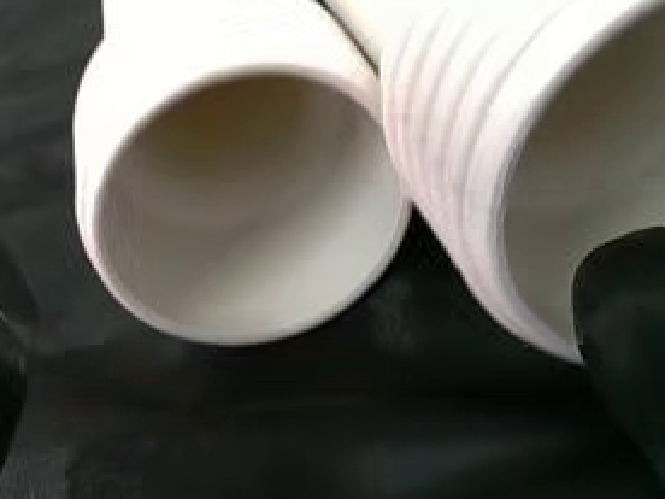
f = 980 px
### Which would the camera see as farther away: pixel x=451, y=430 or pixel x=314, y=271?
pixel x=314, y=271

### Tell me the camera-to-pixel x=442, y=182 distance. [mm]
99

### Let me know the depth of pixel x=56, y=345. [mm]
177

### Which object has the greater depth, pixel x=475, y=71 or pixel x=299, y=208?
pixel x=299, y=208

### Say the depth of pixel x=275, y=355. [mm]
152

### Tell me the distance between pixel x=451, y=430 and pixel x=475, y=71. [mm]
50

